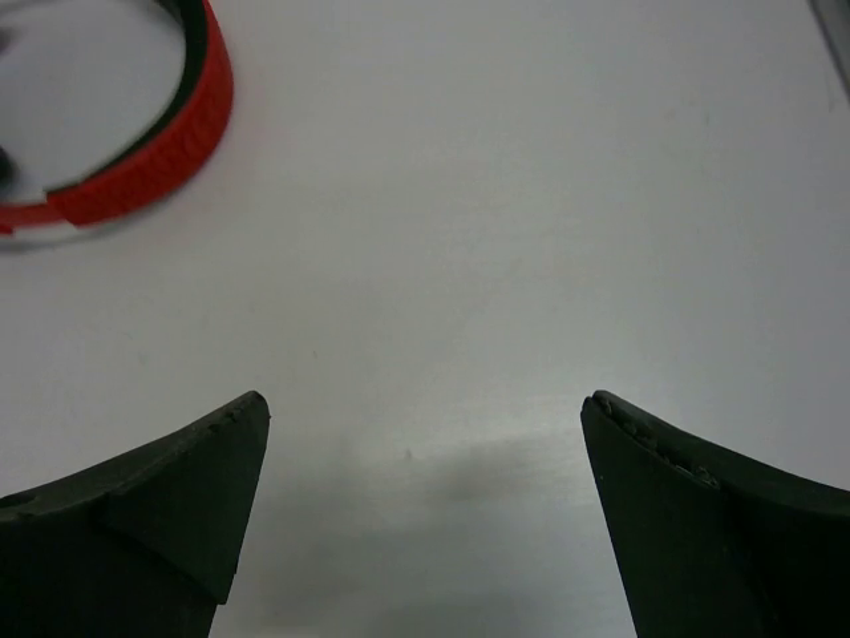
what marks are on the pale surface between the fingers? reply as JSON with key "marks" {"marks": "a few small dark specks"}
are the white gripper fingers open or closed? Open, but they're black, not white.
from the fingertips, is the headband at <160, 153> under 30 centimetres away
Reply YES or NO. YES
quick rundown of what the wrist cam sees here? Mostly an empty pale grey surface, with two gripper fingers coming in from the bottom corners. A curved red band with a dark inner side is partly in view at the top left. A dark grey edge cuts across the top right corner.
